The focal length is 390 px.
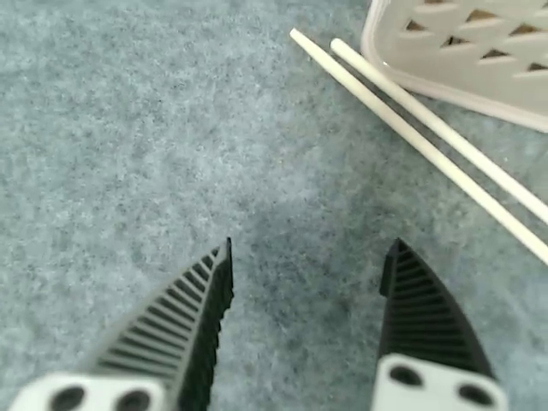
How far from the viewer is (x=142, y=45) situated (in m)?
0.17

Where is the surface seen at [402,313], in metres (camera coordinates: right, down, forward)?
(0.032, 0.026, 0.095)

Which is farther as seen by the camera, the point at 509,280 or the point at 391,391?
the point at 509,280

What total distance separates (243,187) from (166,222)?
34 millimetres

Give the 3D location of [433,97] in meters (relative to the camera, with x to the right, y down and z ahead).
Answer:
(0.071, -0.048, 0.172)

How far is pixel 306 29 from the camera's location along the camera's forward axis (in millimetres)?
174

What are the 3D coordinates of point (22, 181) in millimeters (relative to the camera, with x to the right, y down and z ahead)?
(-101, -10, 157)

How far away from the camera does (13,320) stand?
149 millimetres

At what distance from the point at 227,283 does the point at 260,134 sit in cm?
7.0

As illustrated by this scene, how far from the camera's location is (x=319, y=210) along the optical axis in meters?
0.16

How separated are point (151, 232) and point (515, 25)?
148mm

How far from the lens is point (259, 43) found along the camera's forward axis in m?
0.17

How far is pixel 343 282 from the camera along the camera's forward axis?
0.517 ft

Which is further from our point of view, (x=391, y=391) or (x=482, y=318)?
(x=482, y=318)

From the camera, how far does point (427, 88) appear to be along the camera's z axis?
169 millimetres

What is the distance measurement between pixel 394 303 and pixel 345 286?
58 millimetres

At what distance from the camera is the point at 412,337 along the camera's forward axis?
0.09 m

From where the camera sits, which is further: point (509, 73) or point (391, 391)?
point (509, 73)

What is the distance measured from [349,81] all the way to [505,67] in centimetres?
5.9

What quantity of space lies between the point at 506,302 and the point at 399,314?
0.304 feet

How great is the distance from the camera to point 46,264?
6.04 inches
